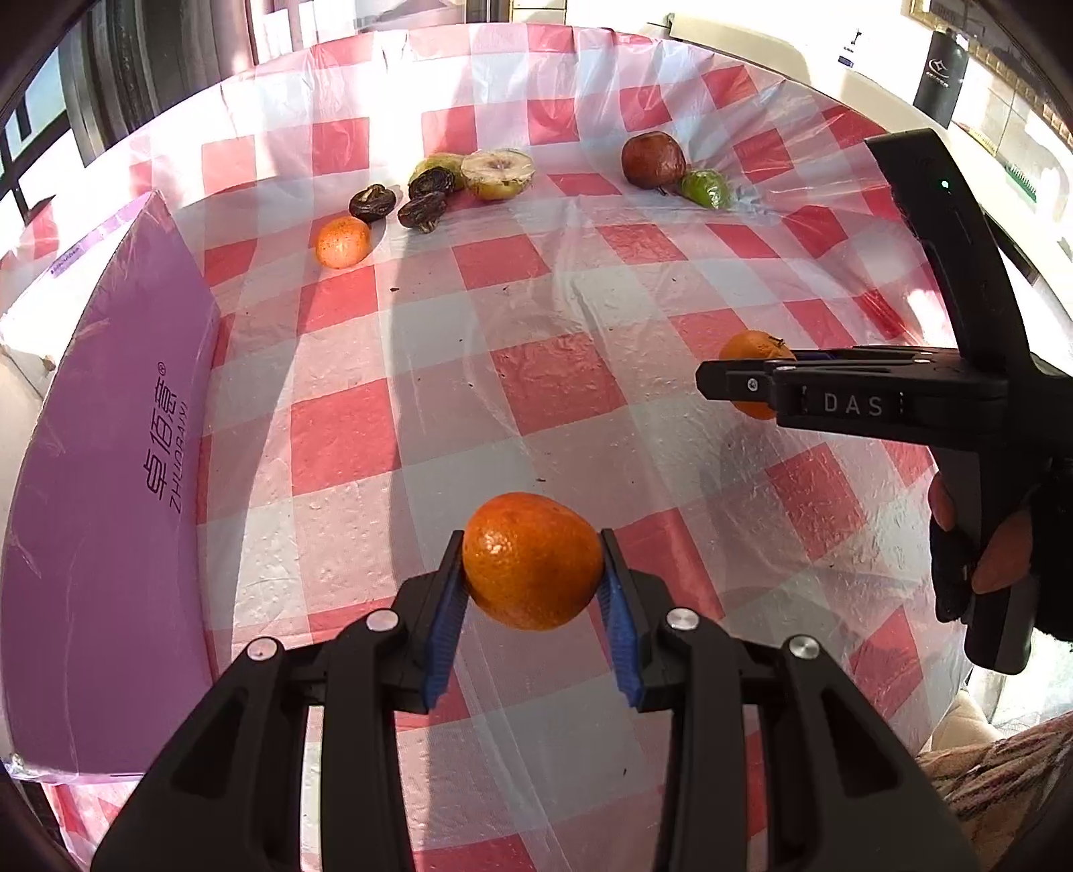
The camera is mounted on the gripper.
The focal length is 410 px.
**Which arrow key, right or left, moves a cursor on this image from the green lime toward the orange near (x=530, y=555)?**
left

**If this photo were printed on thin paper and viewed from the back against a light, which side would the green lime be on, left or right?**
left

